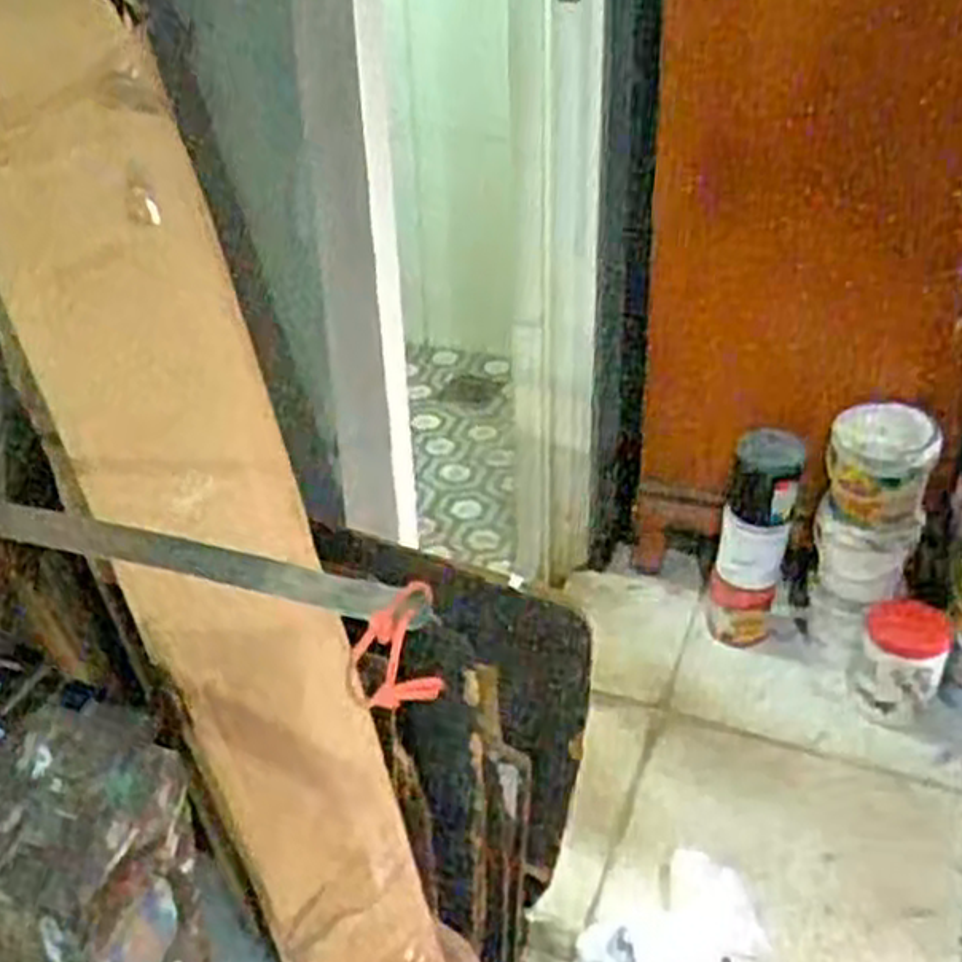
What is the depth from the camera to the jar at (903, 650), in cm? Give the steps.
Edges: (903, 598), (903, 718)
Real size across the line of sight ~ 16.1 cm
Size in pixels = 718 - 598 = 120 px
Focal length ~ 1190 px
Depth = focal length * real size / size in pixels = 1190 * 16.1 / 120 = 159.7 cm
